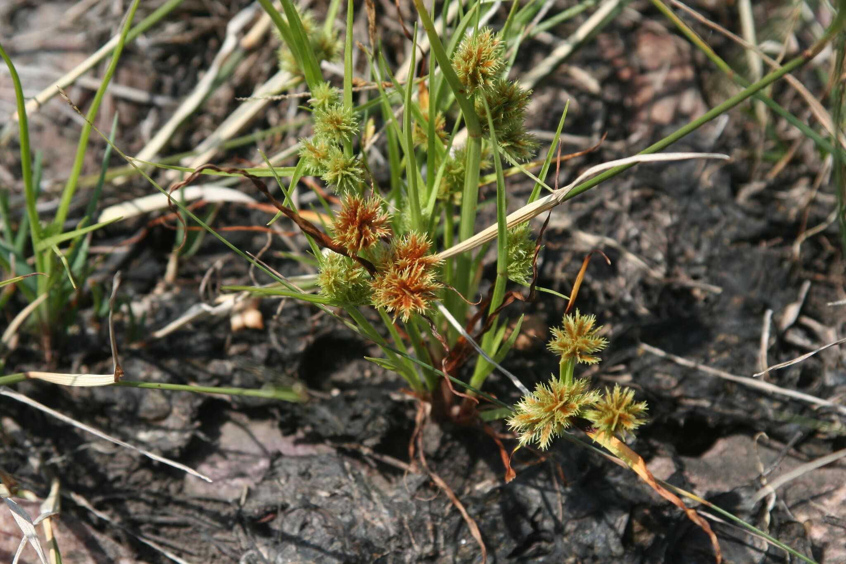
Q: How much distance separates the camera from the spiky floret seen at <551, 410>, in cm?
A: 8.8 centimetres
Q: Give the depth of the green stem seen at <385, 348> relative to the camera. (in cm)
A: 10.0 centimetres
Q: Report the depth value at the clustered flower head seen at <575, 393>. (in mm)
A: 89 millimetres
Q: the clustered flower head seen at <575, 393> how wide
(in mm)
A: 17 millimetres
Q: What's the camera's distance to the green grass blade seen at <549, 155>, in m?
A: 0.095 metres
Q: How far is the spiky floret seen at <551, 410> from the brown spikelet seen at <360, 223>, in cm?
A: 3.3 centimetres
